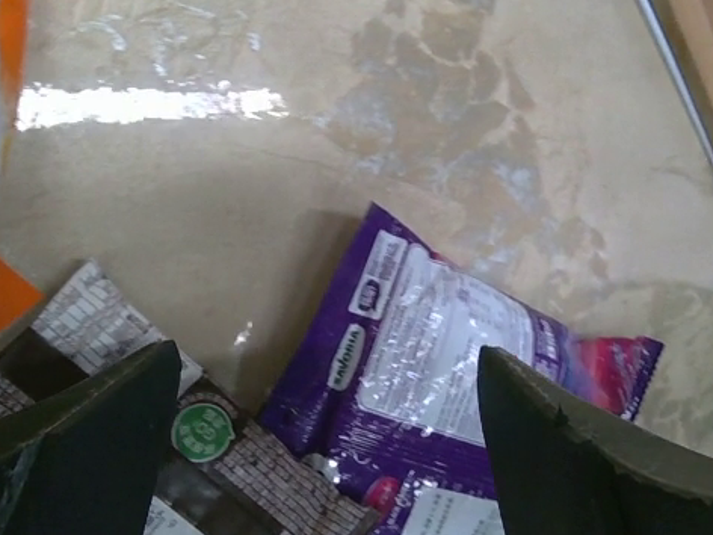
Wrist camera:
Input: how far is the large purple candy bag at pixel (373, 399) off the gripper centerline, left or right?
Output: 1.3 cm right
Input: How far is the large purple candy bag in front of your fingers, counting only the direction they point?
Output: 1.3 cm
